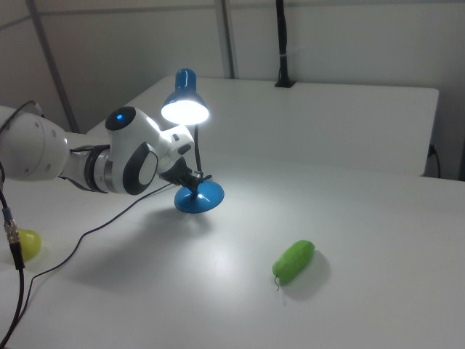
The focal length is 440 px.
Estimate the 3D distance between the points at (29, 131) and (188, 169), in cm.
47.5
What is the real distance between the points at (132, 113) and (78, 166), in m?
0.158
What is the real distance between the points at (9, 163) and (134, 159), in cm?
28.1
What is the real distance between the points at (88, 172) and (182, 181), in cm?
25.9
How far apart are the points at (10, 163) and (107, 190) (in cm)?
28.7
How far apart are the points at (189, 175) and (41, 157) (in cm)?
44.9
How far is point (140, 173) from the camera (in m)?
0.892
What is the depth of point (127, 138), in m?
0.886
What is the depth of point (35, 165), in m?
0.677
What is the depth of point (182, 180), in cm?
110.2
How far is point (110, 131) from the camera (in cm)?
89.1
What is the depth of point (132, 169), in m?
0.882
